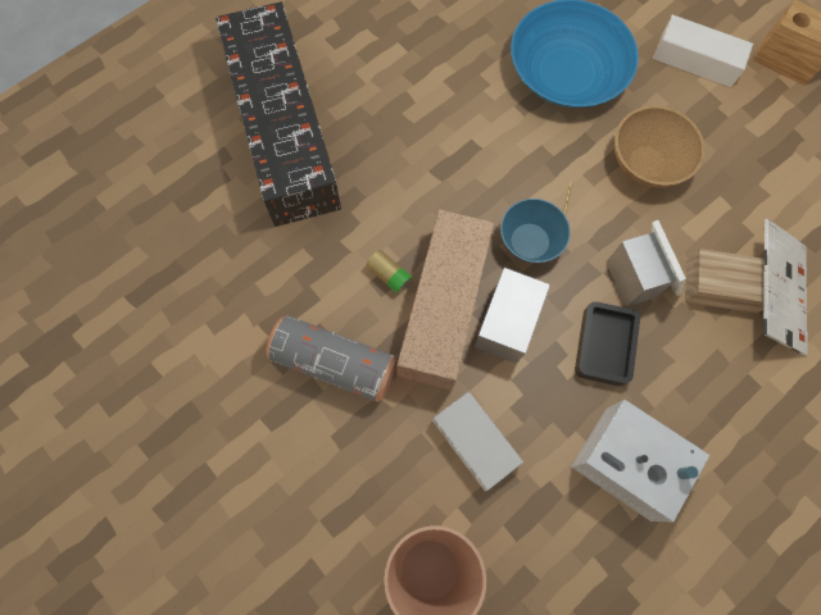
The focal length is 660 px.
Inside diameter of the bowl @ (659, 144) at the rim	0.100 metres
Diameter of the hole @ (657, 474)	0.020 metres
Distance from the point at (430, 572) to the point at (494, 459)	0.132 metres
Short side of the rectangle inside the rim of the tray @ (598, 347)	0.047 metres
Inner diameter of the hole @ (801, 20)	0.022 metres
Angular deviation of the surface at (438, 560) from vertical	90°
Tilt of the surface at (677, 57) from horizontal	90°
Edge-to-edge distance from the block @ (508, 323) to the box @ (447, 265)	0.012 metres
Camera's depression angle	73°
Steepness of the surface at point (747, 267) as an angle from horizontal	0°
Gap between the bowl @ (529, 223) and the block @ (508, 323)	0.025 metres
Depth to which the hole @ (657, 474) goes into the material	0.024 metres
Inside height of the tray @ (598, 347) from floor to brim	0.013 metres
